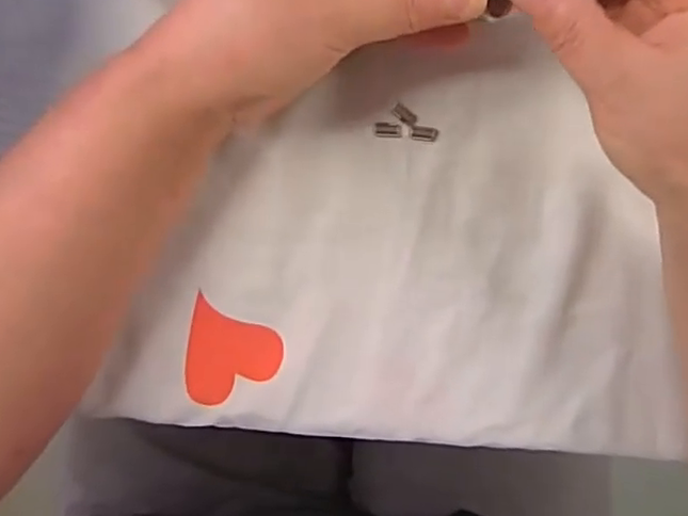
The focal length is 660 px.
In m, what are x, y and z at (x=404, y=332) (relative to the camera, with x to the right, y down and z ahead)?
(0.027, 0.033, 0.302)

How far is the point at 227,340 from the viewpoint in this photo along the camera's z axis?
0.291 metres

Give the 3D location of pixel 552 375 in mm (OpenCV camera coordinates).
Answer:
(96, 54, 313)

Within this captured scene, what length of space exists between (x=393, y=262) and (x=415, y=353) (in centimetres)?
4.3

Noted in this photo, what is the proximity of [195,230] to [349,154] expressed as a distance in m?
0.075

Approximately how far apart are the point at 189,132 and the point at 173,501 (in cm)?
29.0

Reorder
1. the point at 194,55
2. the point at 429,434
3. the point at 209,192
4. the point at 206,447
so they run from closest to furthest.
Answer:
the point at 194,55
the point at 209,192
the point at 429,434
the point at 206,447

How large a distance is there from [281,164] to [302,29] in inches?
3.09

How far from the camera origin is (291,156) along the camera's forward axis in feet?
0.933

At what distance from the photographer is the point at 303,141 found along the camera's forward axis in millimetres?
284

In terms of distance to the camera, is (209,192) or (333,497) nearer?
(209,192)

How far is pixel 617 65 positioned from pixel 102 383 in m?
0.237

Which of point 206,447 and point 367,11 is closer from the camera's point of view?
point 367,11

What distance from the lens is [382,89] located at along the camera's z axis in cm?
28.5

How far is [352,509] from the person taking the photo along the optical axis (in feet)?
1.663

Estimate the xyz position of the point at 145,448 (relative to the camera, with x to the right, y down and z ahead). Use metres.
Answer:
(-0.127, 0.121, 0.428)

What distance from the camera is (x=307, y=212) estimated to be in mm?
291

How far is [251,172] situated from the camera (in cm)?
28.2

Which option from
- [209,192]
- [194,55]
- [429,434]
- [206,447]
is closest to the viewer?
[194,55]

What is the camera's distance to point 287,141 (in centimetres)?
28.2

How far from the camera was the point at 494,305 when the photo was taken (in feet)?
1.004

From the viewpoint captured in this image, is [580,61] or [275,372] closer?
[580,61]

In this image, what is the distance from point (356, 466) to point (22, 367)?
0.363 meters
